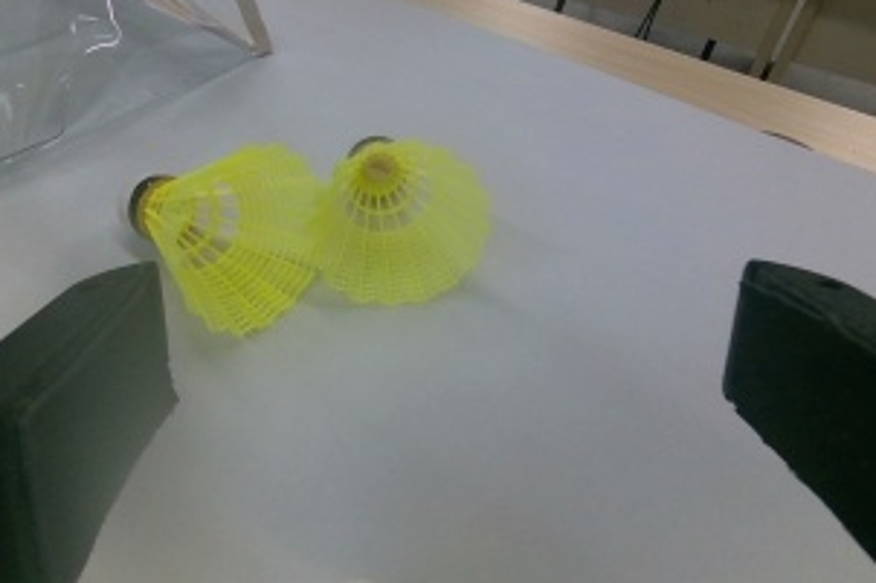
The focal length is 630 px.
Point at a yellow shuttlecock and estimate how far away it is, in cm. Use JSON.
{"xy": [401, 218], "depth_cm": 22.9}
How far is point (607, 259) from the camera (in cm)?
25.5
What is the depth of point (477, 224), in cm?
22.7
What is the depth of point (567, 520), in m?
0.18
